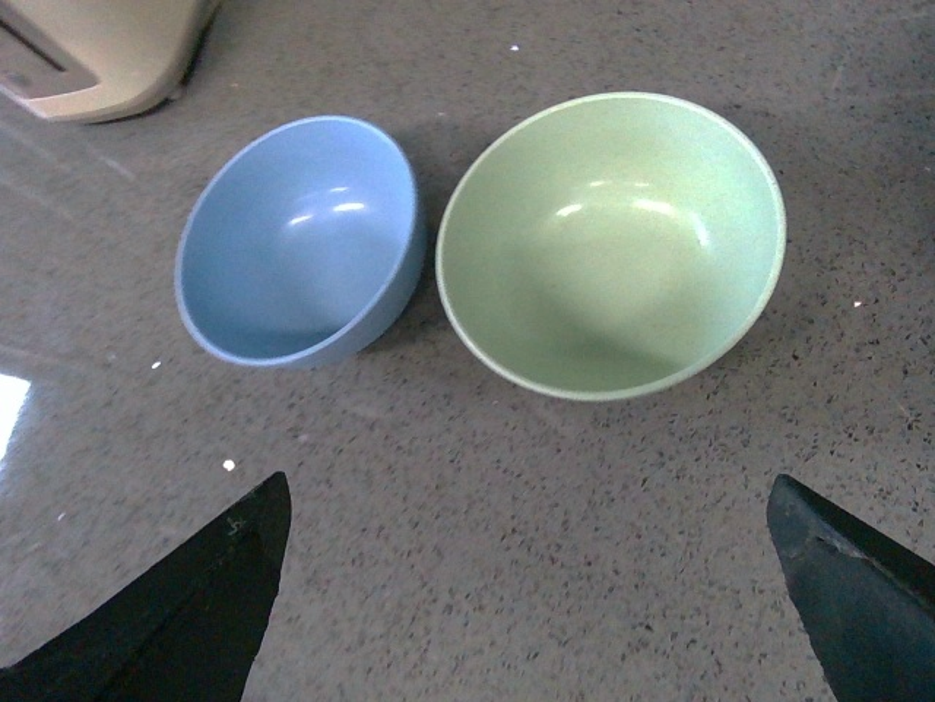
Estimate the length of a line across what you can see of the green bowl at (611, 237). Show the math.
True size ≈ 13.1 cm
Edge pixels: (437, 246), (783, 246)
Size in pixels = 783 - 437 = 346 px
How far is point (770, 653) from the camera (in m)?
0.214
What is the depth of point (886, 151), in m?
0.255
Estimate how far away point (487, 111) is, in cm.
33.2
